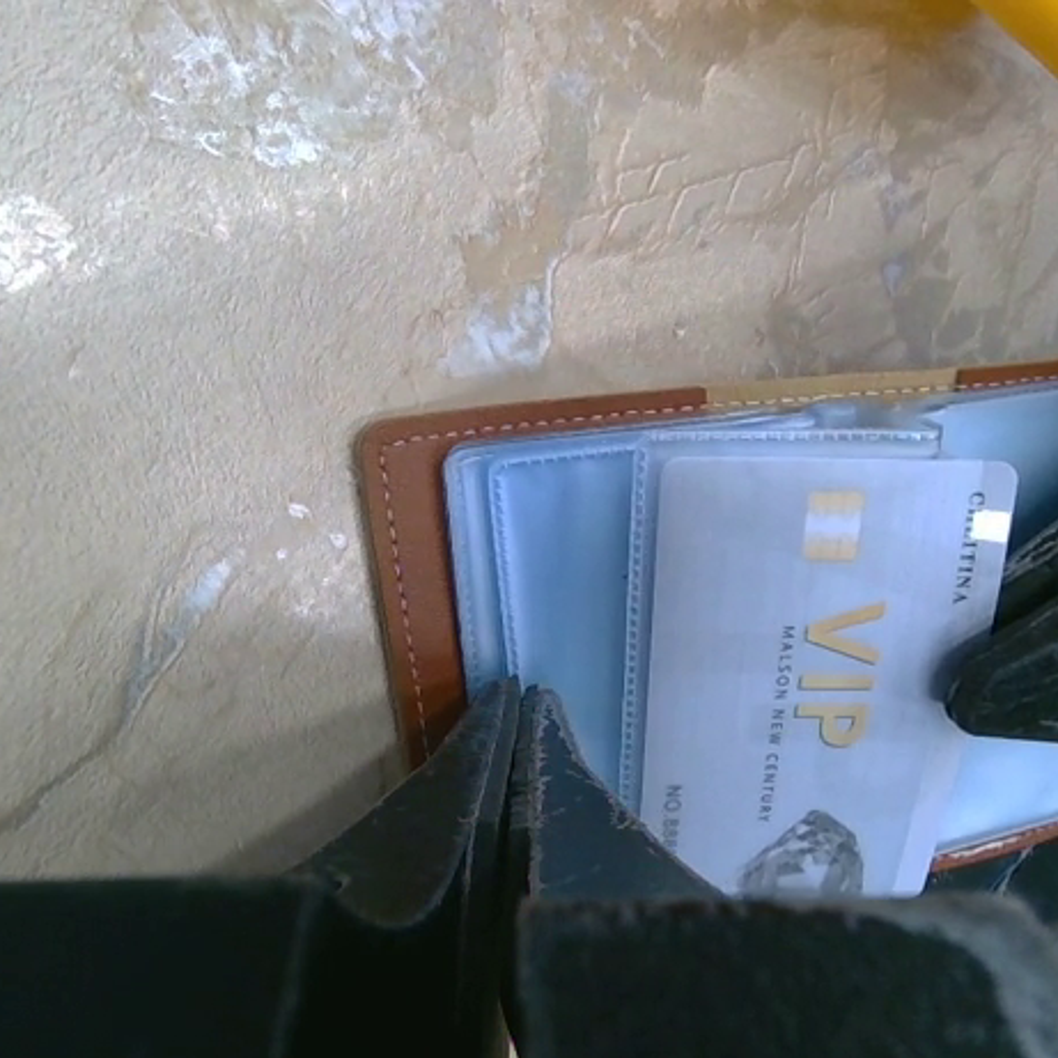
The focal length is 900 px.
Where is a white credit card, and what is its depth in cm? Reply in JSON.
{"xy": [820, 586], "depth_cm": 14.1}
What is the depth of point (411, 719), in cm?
14.5
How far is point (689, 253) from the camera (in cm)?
17.2
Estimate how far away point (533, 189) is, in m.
0.15
